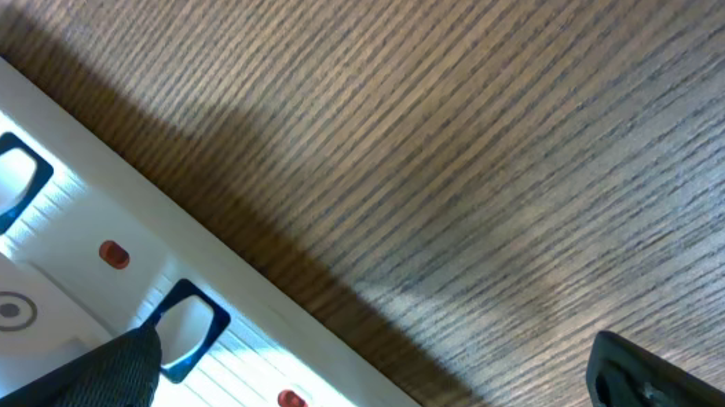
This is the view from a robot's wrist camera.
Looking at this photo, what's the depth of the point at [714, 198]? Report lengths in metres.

0.091 metres from the camera.

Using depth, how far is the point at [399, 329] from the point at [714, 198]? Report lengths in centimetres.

Best guess: 7.6 centimetres.

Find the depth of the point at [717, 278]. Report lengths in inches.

3.7 inches or so.

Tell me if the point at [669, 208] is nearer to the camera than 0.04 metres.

no

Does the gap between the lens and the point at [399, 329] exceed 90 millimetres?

yes

